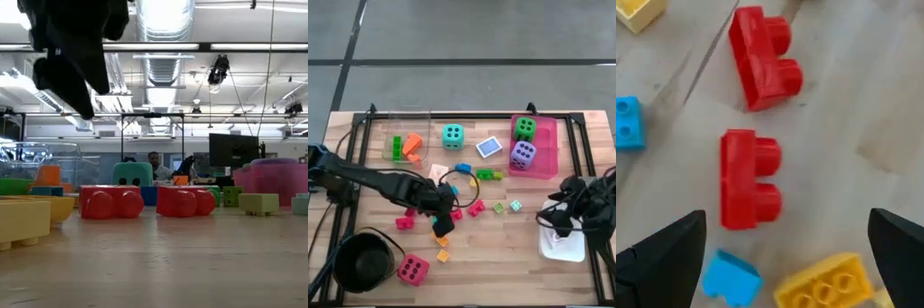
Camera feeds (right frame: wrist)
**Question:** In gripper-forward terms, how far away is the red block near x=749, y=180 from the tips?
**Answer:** Around 7.9 centimeters forward.

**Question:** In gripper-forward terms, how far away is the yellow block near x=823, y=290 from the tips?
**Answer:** Around 6.9 centimeters forward.

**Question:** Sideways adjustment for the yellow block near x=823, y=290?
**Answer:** Approximately 3.2 centimeters right.

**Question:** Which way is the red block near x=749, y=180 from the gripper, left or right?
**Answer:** The answer is left.

